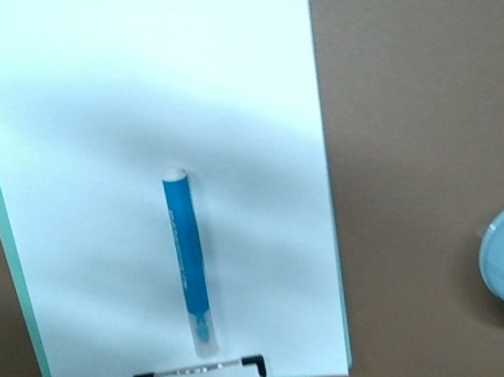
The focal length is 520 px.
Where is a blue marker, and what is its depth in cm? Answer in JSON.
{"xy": [176, 185], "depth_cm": 32.6}
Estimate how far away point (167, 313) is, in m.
0.362
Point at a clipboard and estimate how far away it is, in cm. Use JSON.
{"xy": [120, 58], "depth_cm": 31.8}
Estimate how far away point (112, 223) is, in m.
0.345
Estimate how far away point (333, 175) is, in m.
0.342
